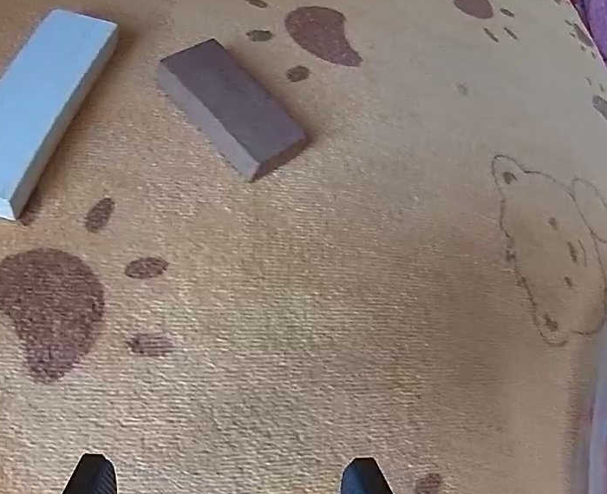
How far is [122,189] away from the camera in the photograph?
0.183 metres

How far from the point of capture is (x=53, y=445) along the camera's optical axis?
14.1 cm

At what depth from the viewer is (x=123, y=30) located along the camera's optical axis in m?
0.212

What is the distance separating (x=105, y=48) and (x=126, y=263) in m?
0.088

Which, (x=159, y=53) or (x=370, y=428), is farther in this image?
(x=159, y=53)

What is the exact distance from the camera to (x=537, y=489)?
7.75 inches

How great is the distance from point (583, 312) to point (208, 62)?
0.211m

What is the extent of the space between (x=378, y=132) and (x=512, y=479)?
15.9 cm

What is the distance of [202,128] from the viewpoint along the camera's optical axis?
0.201 metres

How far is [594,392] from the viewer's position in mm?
230

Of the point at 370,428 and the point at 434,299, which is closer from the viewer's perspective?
the point at 370,428

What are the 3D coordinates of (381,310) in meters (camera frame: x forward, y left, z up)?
(0.200, -0.030, -0.023)

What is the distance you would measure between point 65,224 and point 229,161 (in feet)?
0.217

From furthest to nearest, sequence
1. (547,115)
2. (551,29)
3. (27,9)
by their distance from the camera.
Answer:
(551,29), (547,115), (27,9)

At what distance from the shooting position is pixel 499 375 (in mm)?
210

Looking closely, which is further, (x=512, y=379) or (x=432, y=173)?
(x=432, y=173)

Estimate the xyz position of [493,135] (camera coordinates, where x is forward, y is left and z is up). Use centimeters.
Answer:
(27.0, -10.2, 6.1)

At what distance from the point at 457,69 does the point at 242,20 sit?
122mm

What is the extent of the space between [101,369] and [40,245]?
48 mm

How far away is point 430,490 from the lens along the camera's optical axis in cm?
17.9

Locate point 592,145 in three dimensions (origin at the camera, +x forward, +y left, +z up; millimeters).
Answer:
(312, -191, 72)

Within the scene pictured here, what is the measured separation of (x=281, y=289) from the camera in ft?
0.619

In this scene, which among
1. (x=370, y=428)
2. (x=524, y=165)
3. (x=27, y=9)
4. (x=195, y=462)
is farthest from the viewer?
(x=524, y=165)
